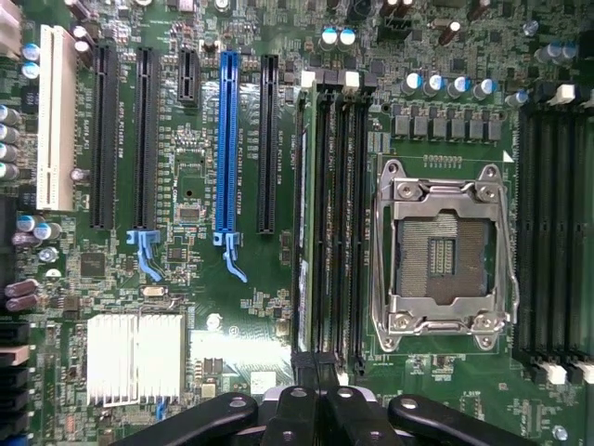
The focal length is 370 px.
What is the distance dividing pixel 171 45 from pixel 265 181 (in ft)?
0.28

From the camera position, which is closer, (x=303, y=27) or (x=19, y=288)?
(x=19, y=288)

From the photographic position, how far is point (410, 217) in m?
0.20

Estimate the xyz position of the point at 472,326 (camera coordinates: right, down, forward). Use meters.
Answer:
(0.096, 0.054, 0.197)

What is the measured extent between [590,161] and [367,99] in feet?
0.45

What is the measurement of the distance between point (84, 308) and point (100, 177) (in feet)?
0.22

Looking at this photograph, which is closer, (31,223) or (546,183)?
(31,223)

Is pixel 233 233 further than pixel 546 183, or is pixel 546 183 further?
pixel 546 183

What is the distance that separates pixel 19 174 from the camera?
0.18 m

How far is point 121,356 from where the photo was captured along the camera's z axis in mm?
178

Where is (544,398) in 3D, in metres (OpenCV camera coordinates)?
(0.142, 0.098, 0.207)

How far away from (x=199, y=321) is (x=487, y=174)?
177 mm

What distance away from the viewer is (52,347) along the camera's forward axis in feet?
0.60

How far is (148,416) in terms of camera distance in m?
0.19

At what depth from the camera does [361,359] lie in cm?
19.3

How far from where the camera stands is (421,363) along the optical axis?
0.655 feet

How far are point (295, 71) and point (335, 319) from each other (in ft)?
0.44

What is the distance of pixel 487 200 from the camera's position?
0.643ft

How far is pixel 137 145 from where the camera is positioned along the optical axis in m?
0.18

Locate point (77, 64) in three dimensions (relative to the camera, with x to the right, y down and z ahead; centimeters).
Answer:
(-11.0, -8.2, 18.2)

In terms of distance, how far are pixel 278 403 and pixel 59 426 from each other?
0.16 metres
